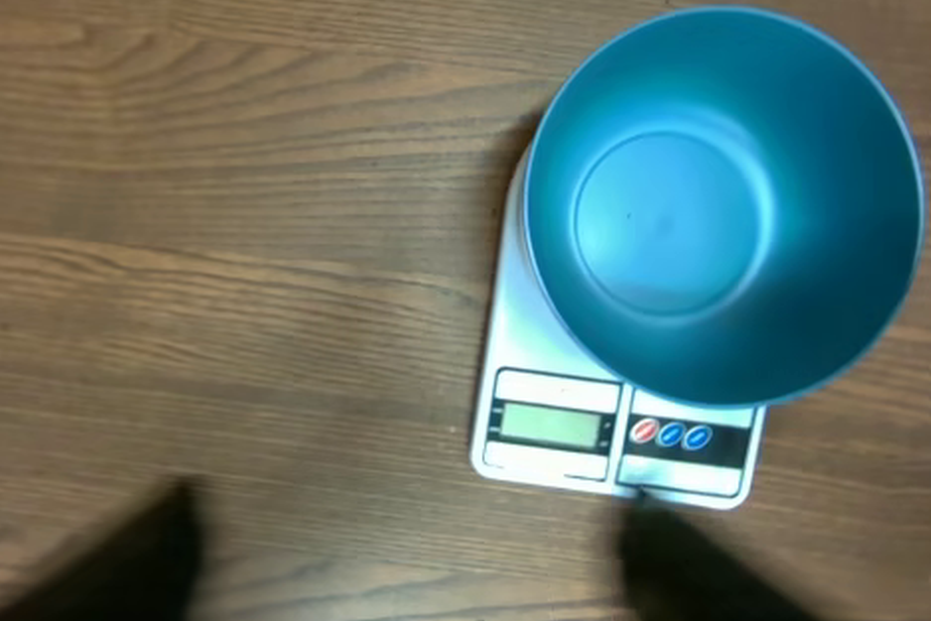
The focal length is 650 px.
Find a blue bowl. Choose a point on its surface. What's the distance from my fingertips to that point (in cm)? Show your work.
Where the fingertips would meet: at (416, 511), depth ~ 9.5 cm
Blue bowl: at (723, 203), depth ~ 32.7 cm
Forward = object depth - fingertip depth = 32.7 - 9.5 = 23.2 cm
Right of the fingertips ~ 15.4 cm
Down from the fingertips ~ -7.4 cm
Total distance = sqrt(forward**2 + right**2 + down**2) = sqrt(23.2**2 + 15.4**2 + (-7.4)**2) = 28.8 cm
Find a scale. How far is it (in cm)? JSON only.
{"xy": [572, 431], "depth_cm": 34.6}
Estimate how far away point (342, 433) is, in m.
0.361
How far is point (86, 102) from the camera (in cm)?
36.3
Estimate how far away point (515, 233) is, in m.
0.343
